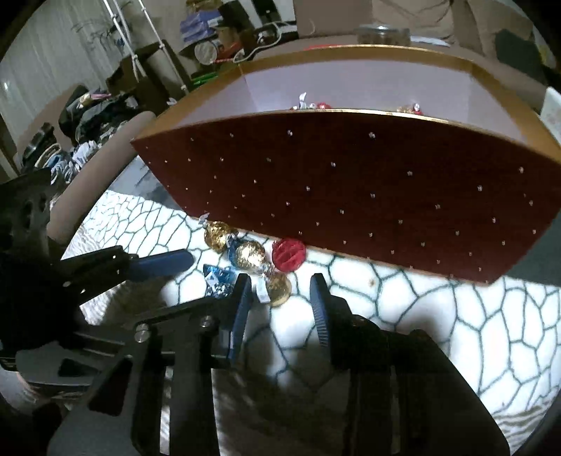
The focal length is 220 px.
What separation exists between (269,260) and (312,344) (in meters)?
0.062

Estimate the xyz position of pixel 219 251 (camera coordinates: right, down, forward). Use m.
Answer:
(-0.043, 0.018, 0.152)

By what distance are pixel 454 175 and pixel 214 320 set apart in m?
0.100

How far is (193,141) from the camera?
3.75 inches

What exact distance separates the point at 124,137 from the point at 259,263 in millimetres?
941

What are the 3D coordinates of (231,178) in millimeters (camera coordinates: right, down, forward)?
(-25, -25, 109)

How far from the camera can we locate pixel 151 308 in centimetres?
14.5

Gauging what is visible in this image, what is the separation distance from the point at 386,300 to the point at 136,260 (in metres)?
0.167

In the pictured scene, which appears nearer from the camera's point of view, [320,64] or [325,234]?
[325,234]

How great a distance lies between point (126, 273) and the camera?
0.128 metres

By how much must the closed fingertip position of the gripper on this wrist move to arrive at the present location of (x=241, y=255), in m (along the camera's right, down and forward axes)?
(-0.024, -0.018, 0.004)

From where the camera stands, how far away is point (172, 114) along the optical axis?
0.497 feet

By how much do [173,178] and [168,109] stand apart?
0.220ft

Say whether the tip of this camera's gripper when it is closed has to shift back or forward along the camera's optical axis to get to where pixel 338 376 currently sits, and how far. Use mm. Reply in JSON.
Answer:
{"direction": "back", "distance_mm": 40}

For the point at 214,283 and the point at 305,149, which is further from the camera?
the point at 214,283

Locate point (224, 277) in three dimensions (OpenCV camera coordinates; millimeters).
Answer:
(-35, 33, 134)

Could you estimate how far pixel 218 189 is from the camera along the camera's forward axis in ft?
0.410

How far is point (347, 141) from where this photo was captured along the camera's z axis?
62mm

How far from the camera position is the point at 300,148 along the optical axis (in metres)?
0.074

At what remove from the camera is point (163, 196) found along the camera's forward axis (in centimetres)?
23.9

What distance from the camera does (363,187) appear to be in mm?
76

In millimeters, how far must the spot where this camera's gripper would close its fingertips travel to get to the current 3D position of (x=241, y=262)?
28

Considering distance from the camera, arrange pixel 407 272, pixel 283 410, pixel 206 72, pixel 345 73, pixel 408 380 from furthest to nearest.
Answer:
pixel 206 72 → pixel 345 73 → pixel 407 272 → pixel 283 410 → pixel 408 380

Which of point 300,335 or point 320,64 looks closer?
point 300,335

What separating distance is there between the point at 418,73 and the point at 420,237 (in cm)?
16.2

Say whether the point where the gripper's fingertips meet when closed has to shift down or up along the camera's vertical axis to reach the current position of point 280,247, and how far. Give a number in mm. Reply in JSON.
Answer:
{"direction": "up", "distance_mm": 24}

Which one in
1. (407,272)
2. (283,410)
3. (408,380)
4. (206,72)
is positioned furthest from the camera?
(206,72)
